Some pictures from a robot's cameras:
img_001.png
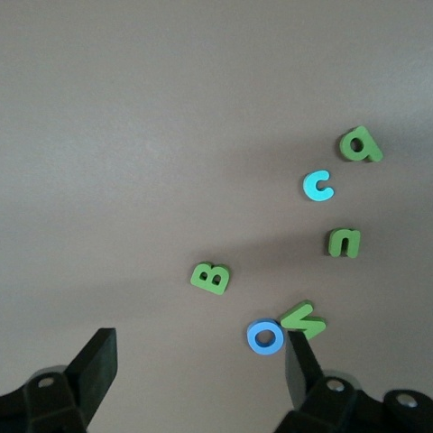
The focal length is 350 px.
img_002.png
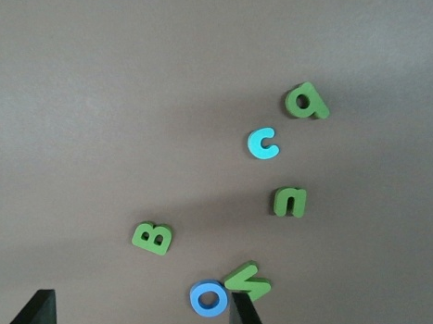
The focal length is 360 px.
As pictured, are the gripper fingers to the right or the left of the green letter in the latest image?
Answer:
Left
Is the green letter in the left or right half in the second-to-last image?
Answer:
Right
